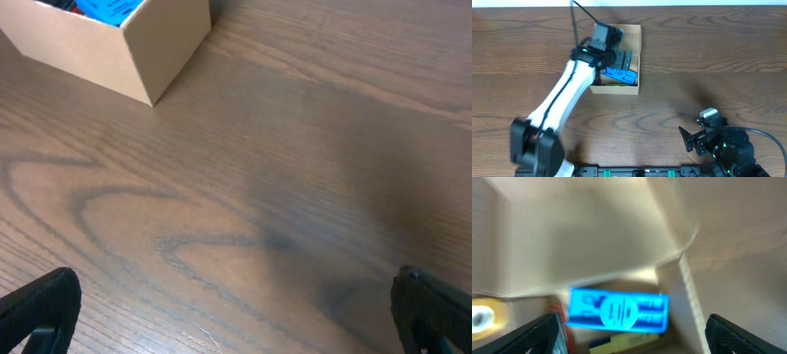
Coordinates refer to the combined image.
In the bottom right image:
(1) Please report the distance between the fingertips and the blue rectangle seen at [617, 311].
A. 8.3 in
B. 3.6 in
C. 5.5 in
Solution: C.
